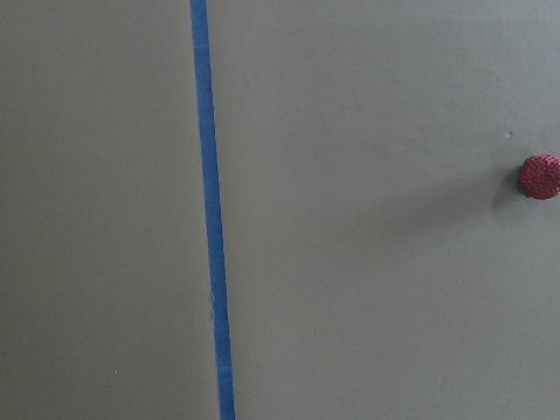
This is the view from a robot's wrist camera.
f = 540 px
(1) Estimate the distance from the camera to the spot at pixel column 142, row 224. [millimeters]
Solution: 340 mm
(2) distance from camera to the spot at pixel column 19, row 358 in millimeters?
Solution: 339 mm
(3) Are the camera and the spot at pixel column 538, row 139 more than 200 mm apart?
Solution: Yes
(4) depth of the spot at pixel column 355, row 122
[millimeters]
Solution: 350 mm
(5) Range to the spot at pixel column 472, row 205 in millimeters?
Solution: 366 mm
